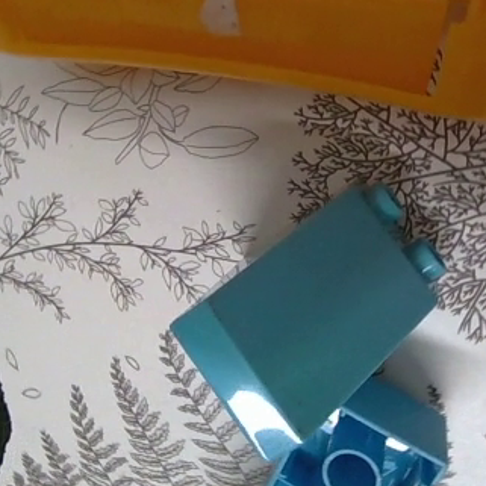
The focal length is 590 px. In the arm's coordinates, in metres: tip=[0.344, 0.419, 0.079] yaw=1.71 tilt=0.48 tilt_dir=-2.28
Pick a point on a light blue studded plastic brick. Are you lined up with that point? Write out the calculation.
Light blue studded plastic brick: pixel (288, 339)
Going straight down, the gripper lands at: (276, 355)
Error right in the picture ≈ 0.001 m
Error up in the picture ≈ 0.001 m
Picture right, in the arm's axes = (cos(yaw), sin(yaw)) = (cos(1.71), sin(1.71)) = (-0.139, 0.990)
Picture up, in the arm's axes = (-sin(yaw), cos(yaw)) = (-0.990, -0.139)
Move = error right × picture right + error up × picture up = 0.001 × (-0.139, 0.990) + 0.001 × (-0.990, -0.139) = (-0.001, 0.001) m
Target = tip + move = (0.344, 0.419) + (-0.001, 0.001) = (0.343, 0.420) m
Length of the move = √((-0.001)² + 0.001²) = 0.001 m
Lined up (within 0.02 m)? 0.001 < 0.02, so yes
